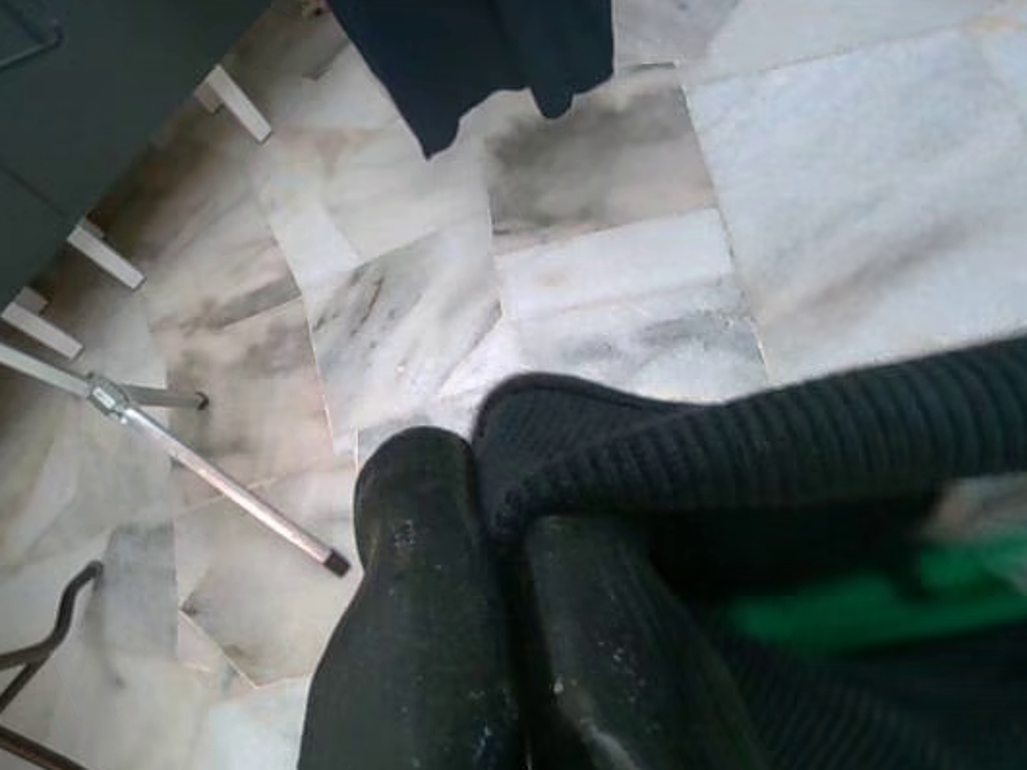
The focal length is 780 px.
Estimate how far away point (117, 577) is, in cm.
116.8
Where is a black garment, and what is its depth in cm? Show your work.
Position in the image: (445, 43)
Endpoints: (370, 66), (612, 66)
Span in pixels = 612 − 370 = 242 px
Real span ≈ 29.7 cm
Depth = focal length × real span ÷ span in pixels = 780 × 29.7 ÷ 242 = 95.7 cm
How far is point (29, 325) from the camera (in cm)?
136.6
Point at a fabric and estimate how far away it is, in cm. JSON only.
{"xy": [621, 503], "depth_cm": 7.1}
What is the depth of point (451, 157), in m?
1.193
